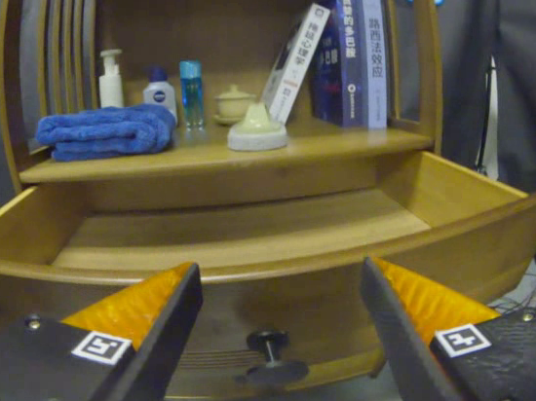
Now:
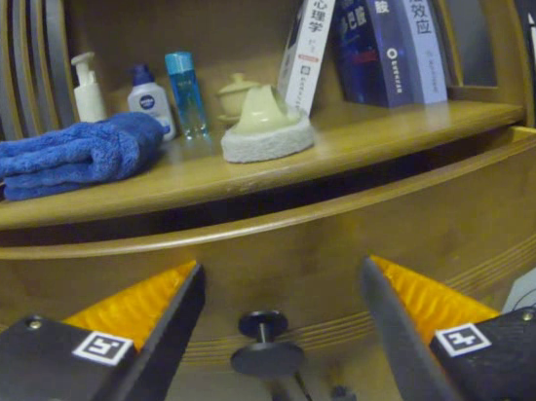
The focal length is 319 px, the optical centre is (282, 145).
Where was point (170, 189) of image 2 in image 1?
[190, 162]
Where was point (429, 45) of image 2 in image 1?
[379, 85]
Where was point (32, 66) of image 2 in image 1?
[71, 54]
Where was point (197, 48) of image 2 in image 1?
[204, 58]
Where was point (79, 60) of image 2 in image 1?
[108, 54]
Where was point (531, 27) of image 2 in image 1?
[492, 70]
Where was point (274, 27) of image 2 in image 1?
[267, 50]
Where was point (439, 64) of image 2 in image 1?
[384, 101]
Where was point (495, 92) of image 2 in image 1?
[417, 126]
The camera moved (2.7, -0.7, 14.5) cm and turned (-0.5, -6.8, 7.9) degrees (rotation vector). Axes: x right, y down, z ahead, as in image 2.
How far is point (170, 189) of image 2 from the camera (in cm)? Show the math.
In image 1: (190, 162)
Lens distortion: too large to triangulate
Depth by eye ≈ 20.6 cm
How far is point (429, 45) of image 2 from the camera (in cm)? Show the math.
In image 1: (379, 85)
Lens distortion: too large to triangulate
Depth by eye ≈ 32.5 cm
